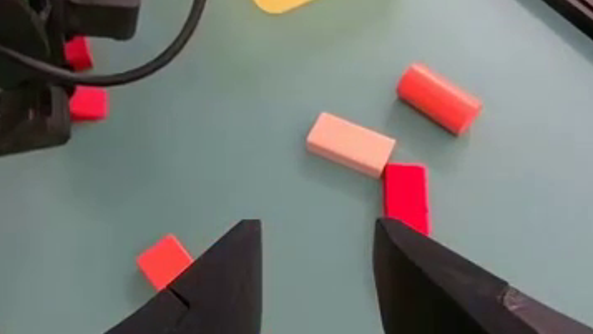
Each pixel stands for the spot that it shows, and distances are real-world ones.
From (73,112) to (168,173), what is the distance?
9.6 centimetres

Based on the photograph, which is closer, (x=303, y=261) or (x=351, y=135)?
(x=303, y=261)

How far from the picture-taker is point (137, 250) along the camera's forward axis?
1.231 feet

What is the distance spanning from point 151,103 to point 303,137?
0.128 meters

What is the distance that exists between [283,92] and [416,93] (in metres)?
0.107

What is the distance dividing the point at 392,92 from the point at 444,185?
92 millimetres

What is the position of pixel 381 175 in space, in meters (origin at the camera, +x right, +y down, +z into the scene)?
(0.062, 0.006, 0.403)

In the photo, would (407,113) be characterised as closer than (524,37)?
Yes

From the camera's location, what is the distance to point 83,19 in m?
0.330

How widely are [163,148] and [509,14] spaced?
330mm

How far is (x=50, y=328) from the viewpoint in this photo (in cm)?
34.8

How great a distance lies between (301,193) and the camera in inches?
15.72

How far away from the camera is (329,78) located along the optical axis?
0.454 meters

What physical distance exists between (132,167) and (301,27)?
0.641 feet

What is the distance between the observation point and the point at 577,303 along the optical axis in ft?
1.179

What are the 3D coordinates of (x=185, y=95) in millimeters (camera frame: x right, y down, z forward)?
(-92, -59, 444)

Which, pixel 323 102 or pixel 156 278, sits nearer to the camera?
pixel 156 278

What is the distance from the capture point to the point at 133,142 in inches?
16.55

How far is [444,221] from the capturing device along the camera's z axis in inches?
15.30

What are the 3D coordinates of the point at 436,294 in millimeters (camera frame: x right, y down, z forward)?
(20, 18, 77)

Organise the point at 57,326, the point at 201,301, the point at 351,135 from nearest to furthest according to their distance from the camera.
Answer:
1. the point at 201,301
2. the point at 57,326
3. the point at 351,135

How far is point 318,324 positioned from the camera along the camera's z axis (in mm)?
352

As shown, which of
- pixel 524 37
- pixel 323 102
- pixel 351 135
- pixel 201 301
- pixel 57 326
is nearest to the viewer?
pixel 201 301
